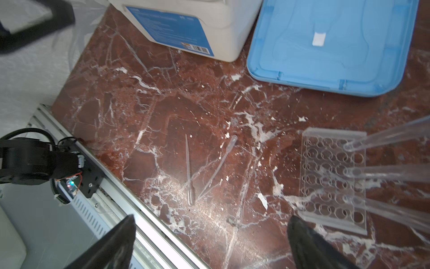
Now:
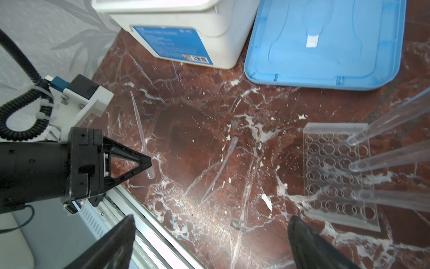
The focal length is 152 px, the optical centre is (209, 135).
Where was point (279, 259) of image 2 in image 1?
[272, 253]
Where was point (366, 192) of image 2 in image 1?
[357, 198]
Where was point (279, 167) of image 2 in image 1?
[276, 167]
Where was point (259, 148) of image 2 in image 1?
[258, 148]
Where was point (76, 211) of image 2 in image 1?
[68, 202]
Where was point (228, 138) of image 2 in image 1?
[227, 135]
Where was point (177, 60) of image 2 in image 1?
[174, 47]
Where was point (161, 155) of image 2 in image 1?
[157, 149]
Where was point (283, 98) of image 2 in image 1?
[285, 98]
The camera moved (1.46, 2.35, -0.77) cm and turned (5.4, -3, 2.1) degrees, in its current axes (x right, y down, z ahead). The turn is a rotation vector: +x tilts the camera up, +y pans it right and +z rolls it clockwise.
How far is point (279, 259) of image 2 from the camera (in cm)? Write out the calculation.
Match in image 1: (272, 253)
Lens distortion: small, but non-square pixels can throw off triangulation
Depth by eye ≈ 24.0 cm
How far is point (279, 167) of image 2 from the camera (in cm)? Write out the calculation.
Match in image 1: (276, 167)
Lens distortion: small
Corrected for the turn = (276, 167) rotated by (-5.4, 3, -2.1) degrees = (289, 181)
Shift in y = 181 - 167 = 14 px
Pixels from centre = 181 - 135 = 46 px
Depth = (focal length × move down - pixels from centre × move ahead) / shift = (152 × 2.35 - 46 × (-0.77)) / 14 = (357.2 - (-35.42)) / 14 = 392.62 / 14 = 28.0 cm
